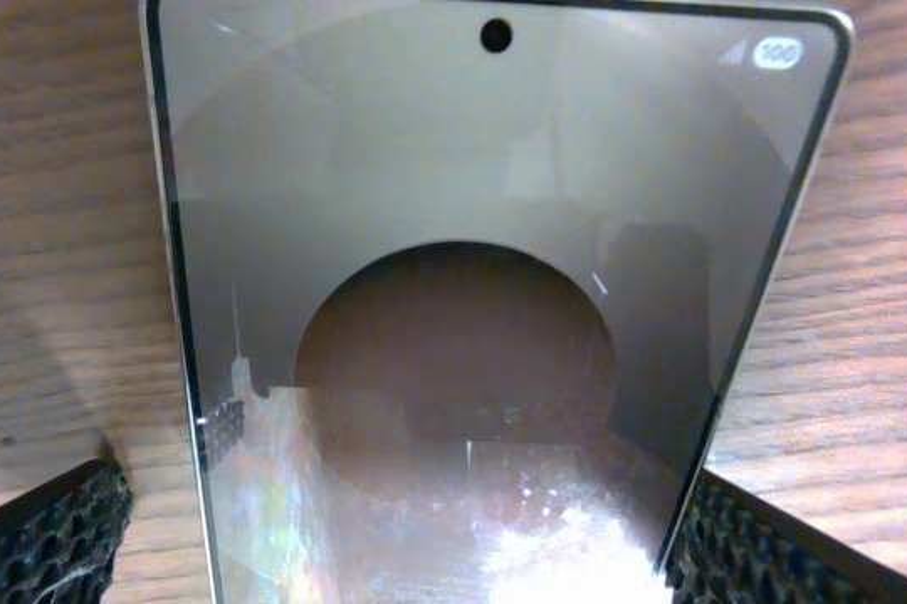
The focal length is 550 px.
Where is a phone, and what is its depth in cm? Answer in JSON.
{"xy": [484, 183], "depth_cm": 7.5}
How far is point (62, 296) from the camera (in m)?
0.08
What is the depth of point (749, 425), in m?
0.09
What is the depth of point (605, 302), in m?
0.08
